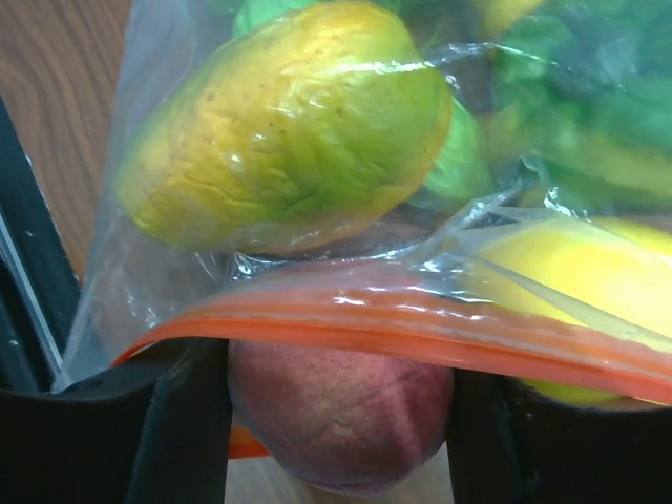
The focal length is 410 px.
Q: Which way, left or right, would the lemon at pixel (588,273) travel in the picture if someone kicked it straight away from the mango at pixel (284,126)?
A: right
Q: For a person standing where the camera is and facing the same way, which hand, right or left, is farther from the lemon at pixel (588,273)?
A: left
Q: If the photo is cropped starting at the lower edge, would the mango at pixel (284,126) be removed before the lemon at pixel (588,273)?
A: no
